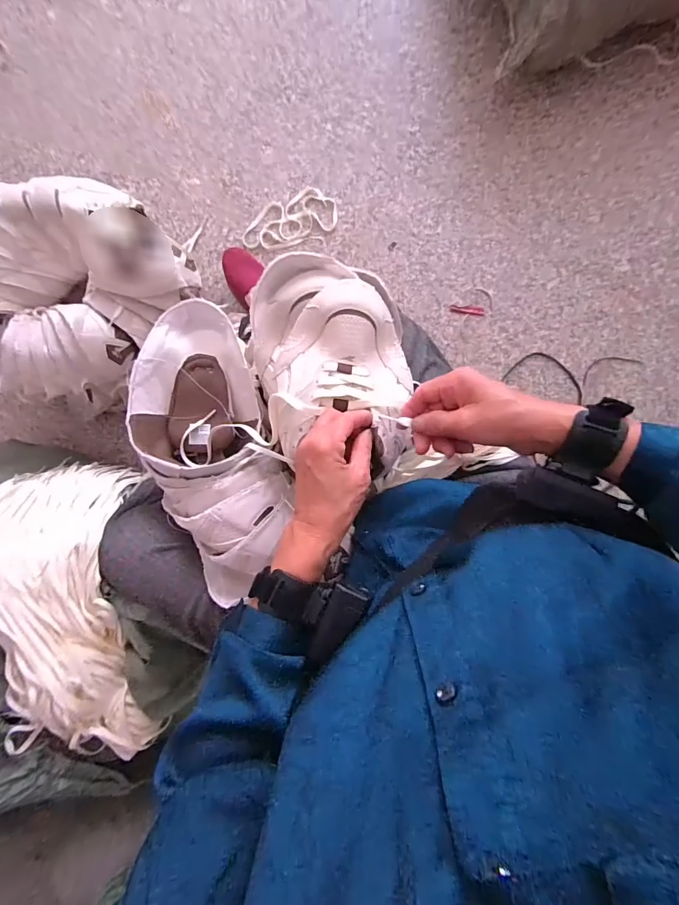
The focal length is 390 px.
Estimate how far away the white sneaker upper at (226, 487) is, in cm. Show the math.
Opposite edges: (158, 317), (252, 583)
Actual size ~ 33.4 cm
Apparent size = sqrt((252 - 158)**2 + (583 - 317)**2) = 282 px
Distance from the camera = focal length * actual size / apparent size = 390 * 33.4 / 282 = 46.2 cm
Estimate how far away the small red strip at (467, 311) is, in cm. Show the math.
Opposite edges: (449, 309), (485, 312)
Actual size ~ 7.9 cm
Apparent size = sqrt((485 - 449)**2 + (312 - 309)**2) = 36 px
Distance from the camera = focal length * actual size / apparent size = 390 * 7.9 / 36 = 85.6 cm
